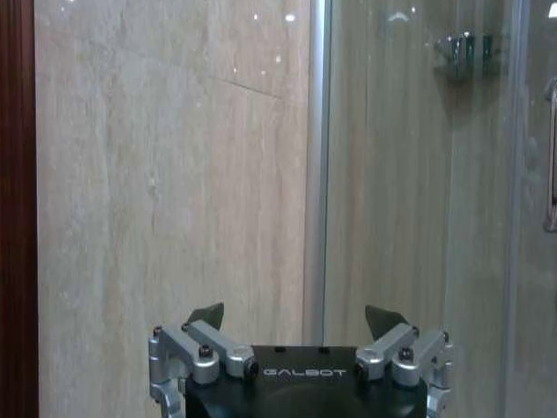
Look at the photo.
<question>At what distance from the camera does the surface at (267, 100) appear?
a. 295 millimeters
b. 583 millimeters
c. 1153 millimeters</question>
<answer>b. 583 millimeters</answer>
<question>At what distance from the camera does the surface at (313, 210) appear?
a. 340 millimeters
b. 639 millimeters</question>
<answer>b. 639 millimeters</answer>
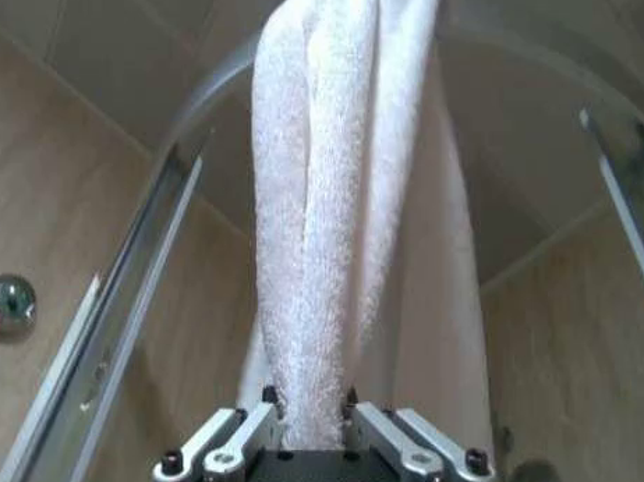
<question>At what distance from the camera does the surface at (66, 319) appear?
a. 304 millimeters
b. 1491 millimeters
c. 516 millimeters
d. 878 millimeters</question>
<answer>d. 878 millimeters</answer>
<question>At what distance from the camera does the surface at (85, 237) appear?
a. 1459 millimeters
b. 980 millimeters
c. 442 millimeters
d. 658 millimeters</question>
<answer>b. 980 millimeters</answer>
